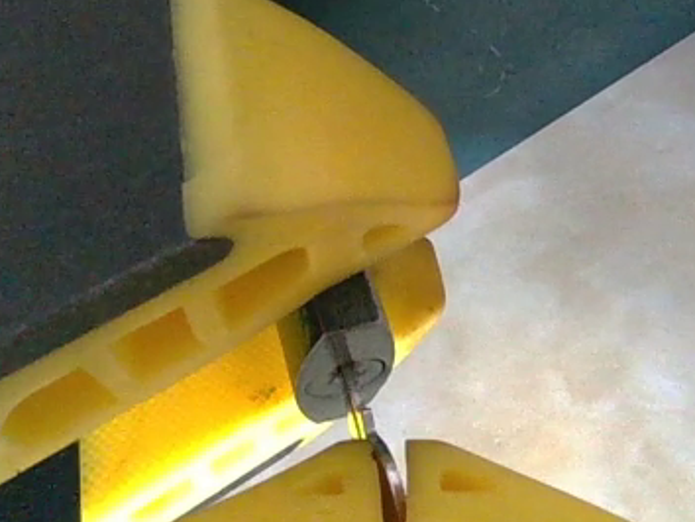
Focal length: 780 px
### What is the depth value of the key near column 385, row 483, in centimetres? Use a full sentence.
The estimated depth of the key near column 385, row 483 from the camera is 8.1 cm.

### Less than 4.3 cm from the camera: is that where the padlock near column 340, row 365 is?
no

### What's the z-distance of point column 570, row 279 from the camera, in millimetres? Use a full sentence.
The distance between the lens and point column 570, row 279 is 143 mm.

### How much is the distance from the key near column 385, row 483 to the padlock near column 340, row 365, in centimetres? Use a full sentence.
A string stretched from the key near column 385, row 483 to the padlock near column 340, row 365 would measure 2.6 cm.

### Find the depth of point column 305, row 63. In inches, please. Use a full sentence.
Point column 305, row 63 appears at a camera distance of 3.5 in.

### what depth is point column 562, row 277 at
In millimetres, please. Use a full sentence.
The camera sees point column 562, row 277 at a depth of 145 mm.

